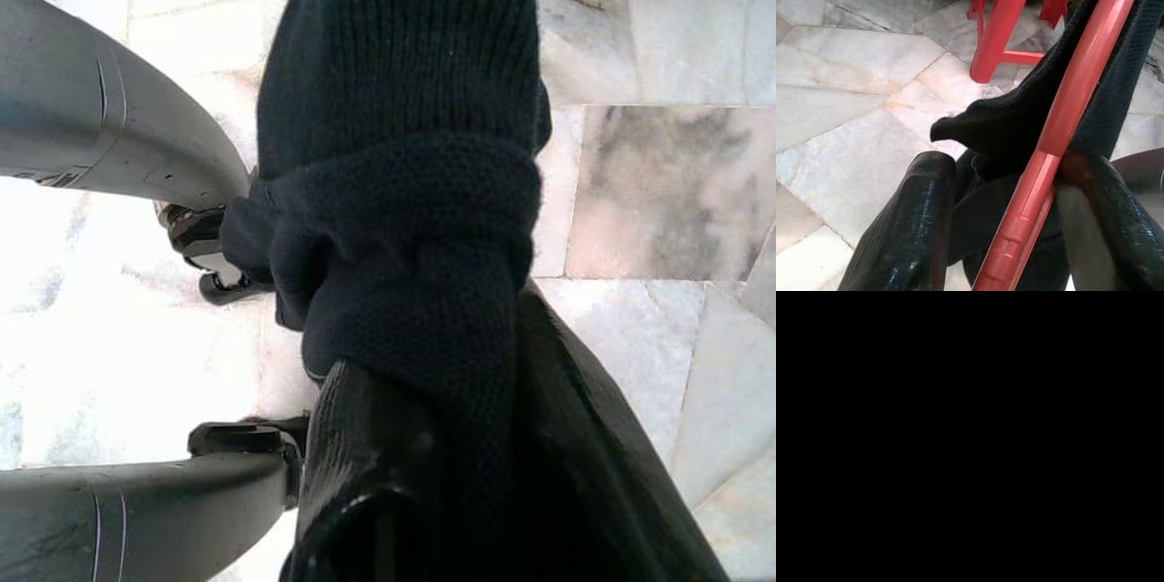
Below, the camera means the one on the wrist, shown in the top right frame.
Operator: How far off is the red bar @ column 1056, row 156 from whoever took this picture?
Robot: Depth: 9.6 centimetres.
Operator: The point at column 816, row 235 or the point at column 1103, row 162: which one is farther away from the camera?
Robot: The farther one is the point at column 816, row 235.
Operator: Measured from the camera, is the point at column 954, row 72 farther than the point at column 1087, row 183? Yes or no?
Robot: yes
Operator: If you measured from the camera, would the point at column 871, row 109 or the point at column 847, row 247 be closer?
Robot: Looks like the point at column 847, row 247.
Operator: Checking: how far is the point at column 815, row 12 from my camera right now?
Robot: Roughly 100.7 centimetres from the viewpoint.
